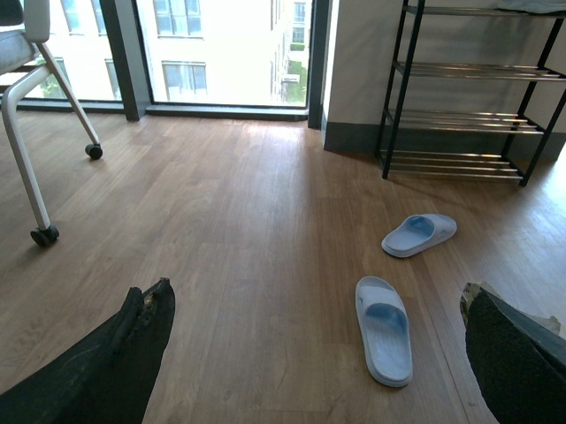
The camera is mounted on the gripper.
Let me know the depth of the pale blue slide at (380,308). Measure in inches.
26.9 in

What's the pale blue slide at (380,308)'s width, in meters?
0.093 m

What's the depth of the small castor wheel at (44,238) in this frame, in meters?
0.878 m

